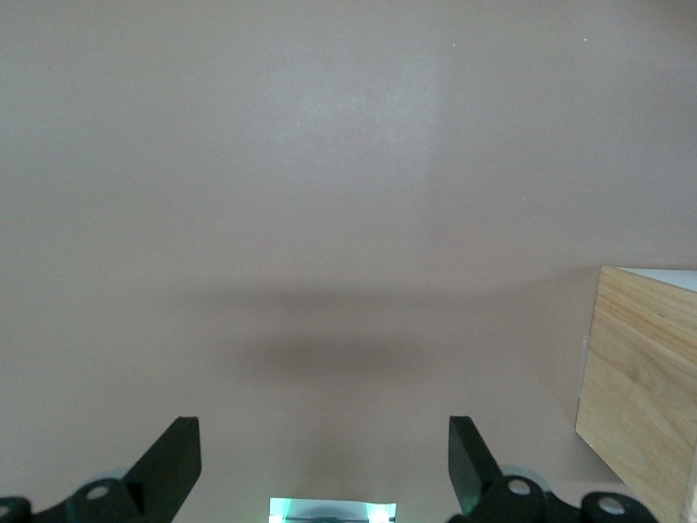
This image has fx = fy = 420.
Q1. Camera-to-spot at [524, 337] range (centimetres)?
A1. It's about 61 cm away.

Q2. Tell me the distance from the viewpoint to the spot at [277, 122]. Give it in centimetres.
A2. 54 cm from the camera.

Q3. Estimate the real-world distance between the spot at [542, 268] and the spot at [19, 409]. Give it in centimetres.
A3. I get 79 cm.

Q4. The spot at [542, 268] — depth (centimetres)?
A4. Looks like 59 cm.

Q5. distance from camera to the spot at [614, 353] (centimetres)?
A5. Its depth is about 56 cm.

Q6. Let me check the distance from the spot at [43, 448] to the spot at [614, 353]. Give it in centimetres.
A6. Around 84 cm, point to point.

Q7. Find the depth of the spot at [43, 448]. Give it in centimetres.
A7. The camera is 63 cm from the spot at [43, 448].

